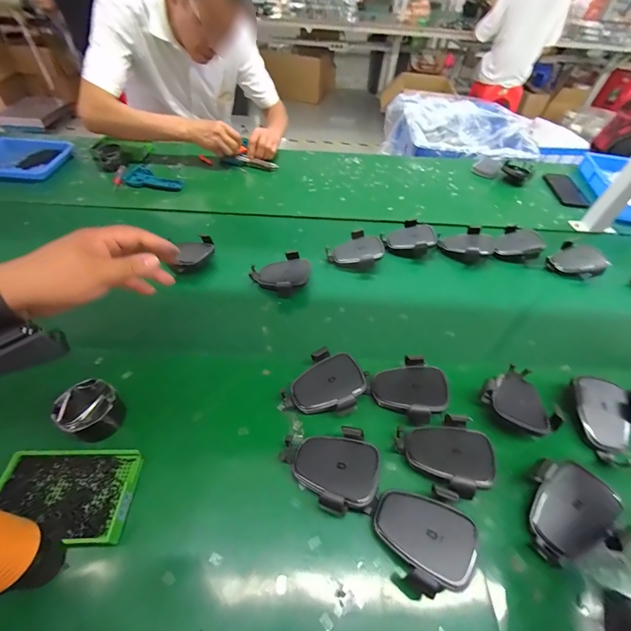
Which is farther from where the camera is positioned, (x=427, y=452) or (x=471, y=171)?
(x=471, y=171)

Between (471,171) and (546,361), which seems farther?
(471,171)

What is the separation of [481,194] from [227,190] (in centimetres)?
71.2

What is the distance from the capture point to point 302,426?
1.407 feet

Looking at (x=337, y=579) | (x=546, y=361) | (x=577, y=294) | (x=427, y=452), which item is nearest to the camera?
(x=337, y=579)

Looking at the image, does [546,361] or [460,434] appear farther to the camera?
[546,361]

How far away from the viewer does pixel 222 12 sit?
862 millimetres

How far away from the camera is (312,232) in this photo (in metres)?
0.736

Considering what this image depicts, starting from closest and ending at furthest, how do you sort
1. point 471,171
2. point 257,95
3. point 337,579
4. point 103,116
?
point 337,579
point 103,116
point 471,171
point 257,95

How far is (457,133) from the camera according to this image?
1.392 meters

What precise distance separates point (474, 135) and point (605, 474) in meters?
1.394

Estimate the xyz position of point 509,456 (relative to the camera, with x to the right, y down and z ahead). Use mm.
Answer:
(259, 188, 423)

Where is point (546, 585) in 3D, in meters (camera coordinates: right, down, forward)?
(0.240, 0.281, 0.329)

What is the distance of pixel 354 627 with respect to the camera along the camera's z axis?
12.70 inches

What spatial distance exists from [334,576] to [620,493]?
1.219ft

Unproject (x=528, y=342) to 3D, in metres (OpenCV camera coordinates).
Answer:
(0.389, 0.049, 0.578)

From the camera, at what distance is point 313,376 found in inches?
17.99

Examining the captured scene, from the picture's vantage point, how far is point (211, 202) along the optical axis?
2.937ft

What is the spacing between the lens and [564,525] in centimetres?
35.6

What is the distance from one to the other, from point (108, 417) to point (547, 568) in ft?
1.709

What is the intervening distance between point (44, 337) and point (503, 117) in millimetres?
1630

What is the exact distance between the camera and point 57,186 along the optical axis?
2.590 ft

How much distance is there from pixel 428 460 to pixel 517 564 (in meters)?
0.130
